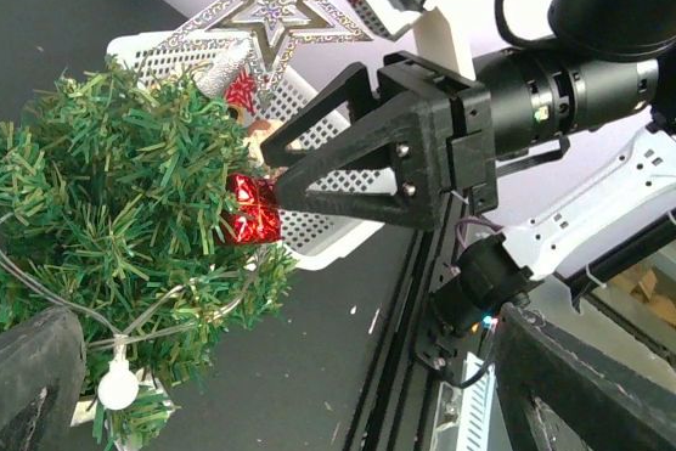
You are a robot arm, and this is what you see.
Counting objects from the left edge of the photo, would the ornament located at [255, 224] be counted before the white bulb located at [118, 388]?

No

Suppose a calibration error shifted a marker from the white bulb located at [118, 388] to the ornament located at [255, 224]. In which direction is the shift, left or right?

Right

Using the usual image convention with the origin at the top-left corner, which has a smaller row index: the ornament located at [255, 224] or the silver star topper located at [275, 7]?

The silver star topper

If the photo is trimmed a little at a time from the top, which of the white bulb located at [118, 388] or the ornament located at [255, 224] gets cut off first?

The ornament

